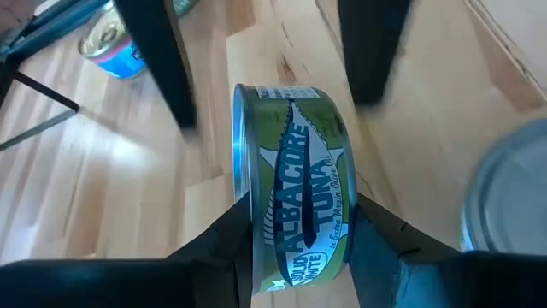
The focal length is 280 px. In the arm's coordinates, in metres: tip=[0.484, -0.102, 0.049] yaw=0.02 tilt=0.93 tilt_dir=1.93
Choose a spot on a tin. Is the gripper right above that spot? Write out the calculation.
Tin: at (293, 159)
Going straight down, the gripper lands at: (300, 204)
Gap right in the image ≈ 0.010 m (measured in the arm's xy plane; from this camera angle, the point appears left of the landing spot)
Gap up in the image ≈ 0.003 m
Image right, in the arm's axes = (cos(yaw), sin(yaw)) = (cos(0.02), sin(0.02)) = (1.000, 0.020)
Image up, in the arm's axes = (-sin(yaw), cos(yaw)) = (-0.020, 1.000)
Move = gap right · image right + gap up · image up = 0.010 · (1.000, 0.020) + 0.003 · (-0.020, 1.000) = (0.010, 0.003) m
Target = tip + move = (0.484, -0.102) + (0.010, 0.003) = (0.494, -0.099) m
Distance to move = √(0.010² + 0.003²) = 0.010 m
Lined up (within 0.02 m)? 0.010 < 0.02, so yes
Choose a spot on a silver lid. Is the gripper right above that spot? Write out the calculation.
Silver lid: at (506, 204)
Going straight down, the gripper lands at: (300, 204)
Gap right in the image ≈ 0.072 m
Gap up in the image ≈ -0.003 m
Image right, in the arm's axes = (cos(yaw), sin(yaw)) = (cos(0.02), sin(0.02)) = (1.000, 0.020)
Image up, in the arm's axes = (-sin(yaw), cos(yaw)) = (-0.020, 1.000)
Move = gap right · image right + gap up · image up = 0.072 · (1.000, 0.020) + (-0.003) · (-0.020, 1.000) = (0.072, -0.002) m
Target = tip + move = (0.484, -0.102) + (0.072, -0.002) = (0.556, -0.104) m
Distance to move = √(0.072² + (-0.002)²) = 0.072 m
Lined up (within 0.02 m)? 0.072 ≥ 0.02, so no
